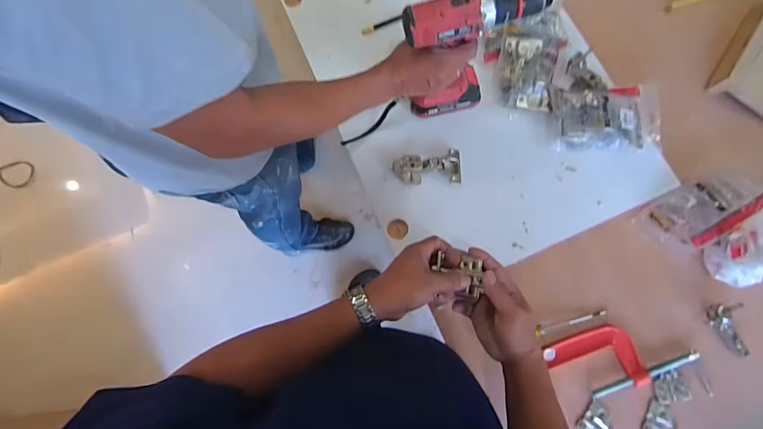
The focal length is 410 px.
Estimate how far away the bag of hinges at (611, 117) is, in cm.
67.0
